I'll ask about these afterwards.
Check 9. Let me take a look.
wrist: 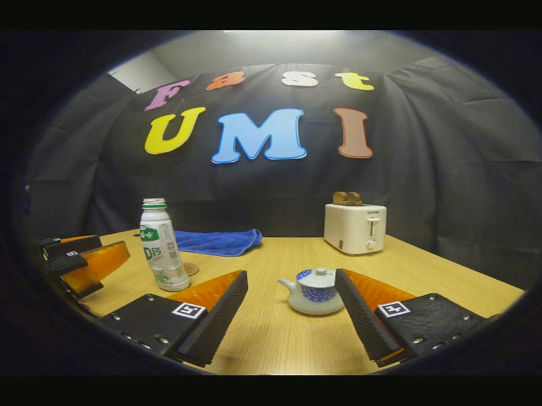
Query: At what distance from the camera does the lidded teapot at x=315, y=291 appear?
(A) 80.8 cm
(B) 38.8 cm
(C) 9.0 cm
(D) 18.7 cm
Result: (D) 18.7 cm
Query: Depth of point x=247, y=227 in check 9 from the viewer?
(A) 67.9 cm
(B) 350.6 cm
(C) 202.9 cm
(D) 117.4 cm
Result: (A) 67.9 cm
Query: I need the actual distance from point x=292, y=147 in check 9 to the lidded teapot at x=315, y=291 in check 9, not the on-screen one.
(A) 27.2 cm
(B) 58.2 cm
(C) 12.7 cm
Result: (B) 58.2 cm
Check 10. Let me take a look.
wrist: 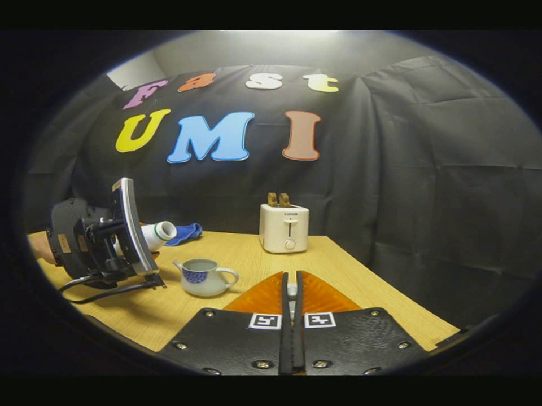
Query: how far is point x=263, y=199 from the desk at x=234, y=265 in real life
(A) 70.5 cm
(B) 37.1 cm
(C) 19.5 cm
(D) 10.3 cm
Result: (B) 37.1 cm
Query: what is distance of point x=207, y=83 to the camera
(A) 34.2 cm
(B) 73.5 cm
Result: (B) 73.5 cm
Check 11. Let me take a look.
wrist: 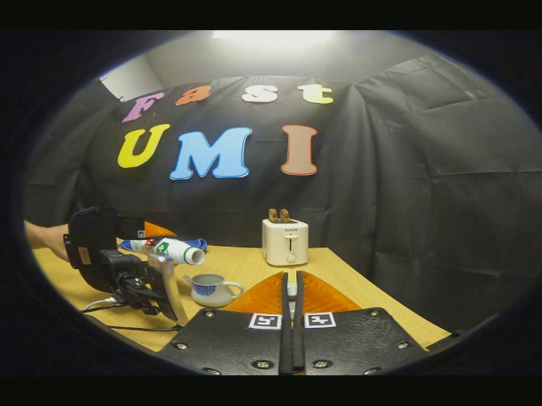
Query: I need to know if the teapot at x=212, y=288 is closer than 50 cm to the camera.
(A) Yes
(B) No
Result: (A) Yes
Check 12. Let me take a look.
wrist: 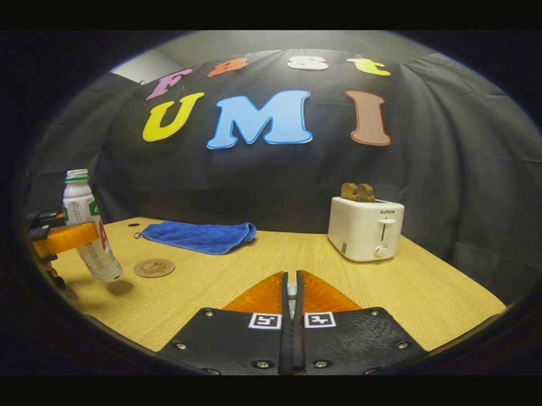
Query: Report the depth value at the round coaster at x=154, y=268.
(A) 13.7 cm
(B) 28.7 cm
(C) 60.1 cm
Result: (B) 28.7 cm
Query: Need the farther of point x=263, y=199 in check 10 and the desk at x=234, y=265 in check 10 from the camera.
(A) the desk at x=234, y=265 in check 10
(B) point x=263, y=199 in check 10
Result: (B) point x=263, y=199 in check 10
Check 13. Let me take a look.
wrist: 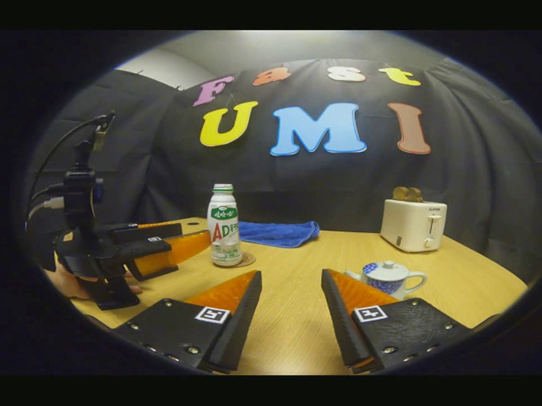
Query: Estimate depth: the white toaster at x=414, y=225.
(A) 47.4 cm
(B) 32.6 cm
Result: (B) 32.6 cm
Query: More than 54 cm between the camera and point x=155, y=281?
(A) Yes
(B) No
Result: (B) No
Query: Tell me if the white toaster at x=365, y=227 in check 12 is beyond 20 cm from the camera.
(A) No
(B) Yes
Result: (B) Yes
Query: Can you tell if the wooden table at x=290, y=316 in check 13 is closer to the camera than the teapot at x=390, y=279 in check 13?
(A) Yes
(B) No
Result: (B) No
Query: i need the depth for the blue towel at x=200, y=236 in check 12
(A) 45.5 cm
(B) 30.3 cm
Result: (A) 45.5 cm
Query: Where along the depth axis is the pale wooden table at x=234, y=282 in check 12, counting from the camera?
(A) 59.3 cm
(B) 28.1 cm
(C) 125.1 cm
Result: (B) 28.1 cm
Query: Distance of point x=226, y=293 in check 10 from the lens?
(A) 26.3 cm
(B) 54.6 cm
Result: (A) 26.3 cm
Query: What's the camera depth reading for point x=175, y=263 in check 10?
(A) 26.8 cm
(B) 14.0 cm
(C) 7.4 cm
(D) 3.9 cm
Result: (A) 26.8 cm
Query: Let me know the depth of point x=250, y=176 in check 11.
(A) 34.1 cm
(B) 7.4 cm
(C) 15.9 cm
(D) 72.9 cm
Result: (D) 72.9 cm
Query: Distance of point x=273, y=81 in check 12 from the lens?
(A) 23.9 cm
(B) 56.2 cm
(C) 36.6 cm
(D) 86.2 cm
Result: (B) 56.2 cm
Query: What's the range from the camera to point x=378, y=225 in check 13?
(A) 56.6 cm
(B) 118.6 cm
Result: (A) 56.6 cm
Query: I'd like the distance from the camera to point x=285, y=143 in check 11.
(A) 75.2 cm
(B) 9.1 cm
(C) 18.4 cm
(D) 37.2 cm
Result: (A) 75.2 cm
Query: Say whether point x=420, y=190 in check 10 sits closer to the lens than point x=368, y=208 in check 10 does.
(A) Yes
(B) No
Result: (A) Yes
